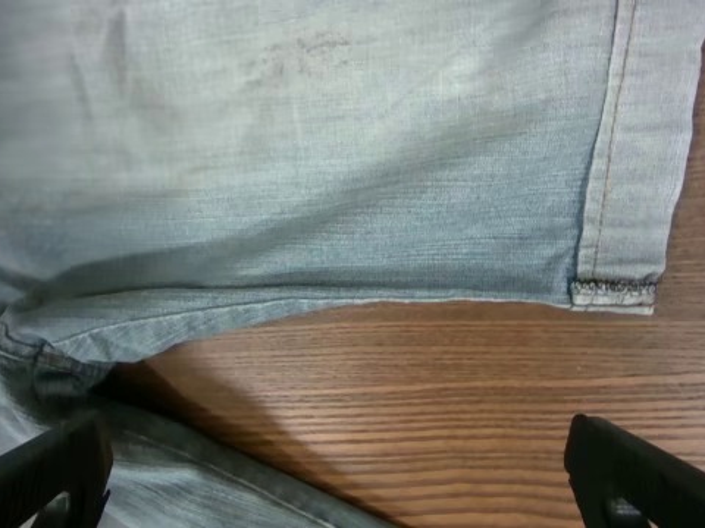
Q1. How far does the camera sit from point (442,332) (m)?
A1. 0.222 m

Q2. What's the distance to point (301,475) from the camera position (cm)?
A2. 25.8 cm

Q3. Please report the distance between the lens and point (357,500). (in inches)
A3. 10.0 in

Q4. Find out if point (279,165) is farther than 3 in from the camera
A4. yes

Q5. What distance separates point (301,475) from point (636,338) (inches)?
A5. 7.1 in

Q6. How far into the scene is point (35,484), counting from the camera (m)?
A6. 0.072 m

